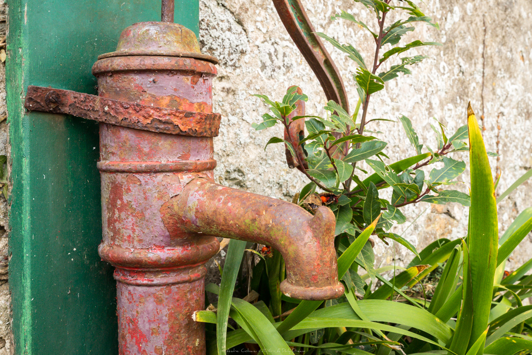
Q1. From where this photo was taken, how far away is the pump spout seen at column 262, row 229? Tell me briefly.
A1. Somewhere near 695 millimetres.

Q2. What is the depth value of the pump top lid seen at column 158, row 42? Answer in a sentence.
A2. The camera is 764 millimetres from the pump top lid seen at column 158, row 42.

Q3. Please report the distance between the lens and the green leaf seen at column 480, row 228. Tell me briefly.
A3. Estimated at 776 millimetres.

